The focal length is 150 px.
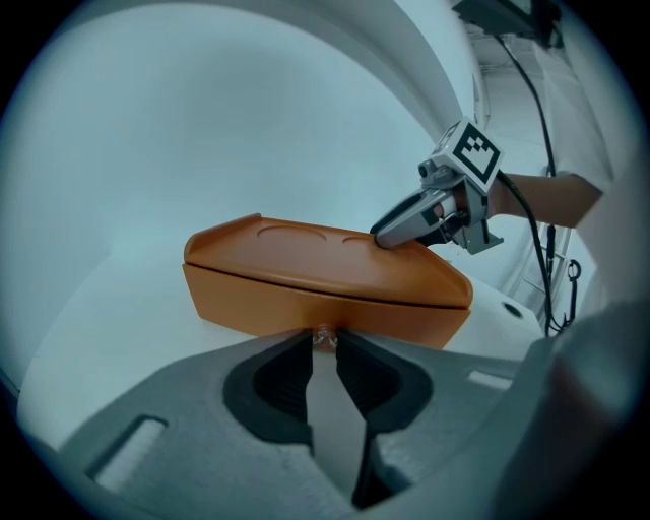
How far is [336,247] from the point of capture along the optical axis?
0.489ft

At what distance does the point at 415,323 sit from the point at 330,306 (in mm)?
72

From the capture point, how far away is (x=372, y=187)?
1.669 ft

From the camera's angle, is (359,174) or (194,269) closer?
(194,269)

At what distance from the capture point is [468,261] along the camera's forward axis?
4.760 feet

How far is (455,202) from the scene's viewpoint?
0.139 meters

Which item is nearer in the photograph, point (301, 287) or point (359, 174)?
point (301, 287)

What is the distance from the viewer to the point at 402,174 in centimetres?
57.7

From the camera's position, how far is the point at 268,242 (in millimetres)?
139

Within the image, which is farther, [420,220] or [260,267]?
[420,220]

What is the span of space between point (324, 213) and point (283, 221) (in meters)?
0.277

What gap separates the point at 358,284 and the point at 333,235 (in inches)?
3.35

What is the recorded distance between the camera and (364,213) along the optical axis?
21.53 inches

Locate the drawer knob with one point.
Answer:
[323, 334]

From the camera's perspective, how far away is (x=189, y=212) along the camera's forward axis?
0.248m

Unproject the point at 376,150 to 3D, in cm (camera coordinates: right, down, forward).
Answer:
(17.3, -36.8, 44.3)

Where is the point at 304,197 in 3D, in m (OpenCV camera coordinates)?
(-0.056, -0.164, 0.389)

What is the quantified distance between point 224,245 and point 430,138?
3.329ft
